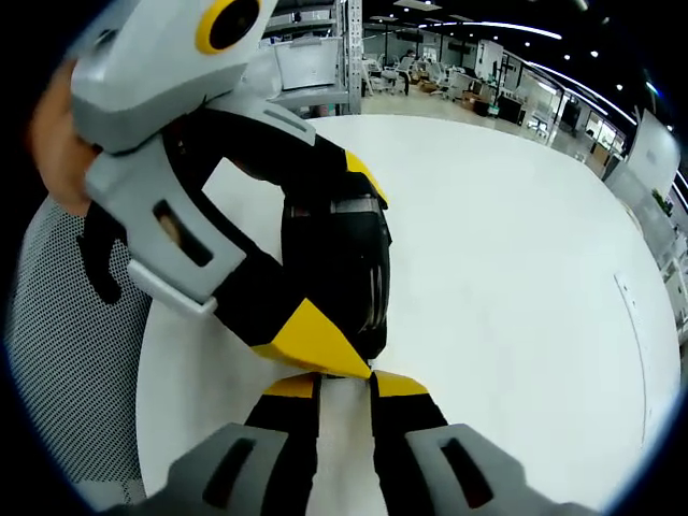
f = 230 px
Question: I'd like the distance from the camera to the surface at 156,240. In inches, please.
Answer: I'd say 2 inches.

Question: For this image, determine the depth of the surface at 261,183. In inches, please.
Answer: I'd say 10 inches.

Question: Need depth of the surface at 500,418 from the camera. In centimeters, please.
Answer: It's about 10 centimeters away.

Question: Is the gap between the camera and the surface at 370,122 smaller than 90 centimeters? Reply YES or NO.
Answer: YES

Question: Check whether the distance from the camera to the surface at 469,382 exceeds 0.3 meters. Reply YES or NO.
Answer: NO

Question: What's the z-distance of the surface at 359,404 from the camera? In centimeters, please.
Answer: The surface at 359,404 sits about 11 centimeters away.

